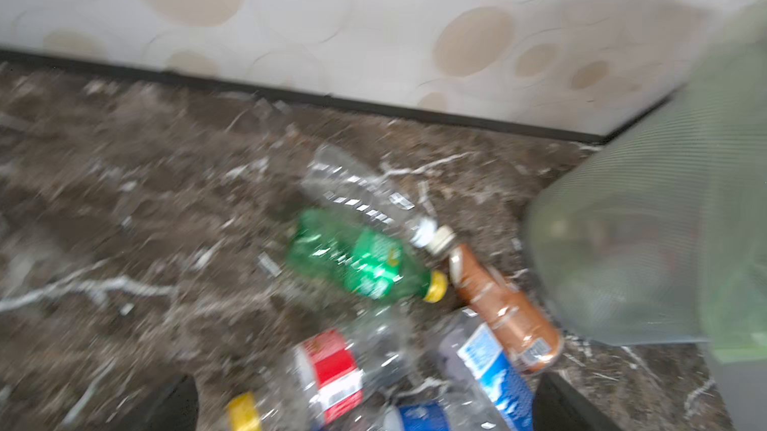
(1) Would a leftward sideways sweep of the gripper, in the camera's view, be the direction that could clip the yellow cap located at (243, 414)?
Solution: yes
(2) Tearing strips off a print of this image starting at its bottom, which of the green bottle located at (341, 252) or the yellow cap located at (243, 414) is torn away first?
Solution: the yellow cap
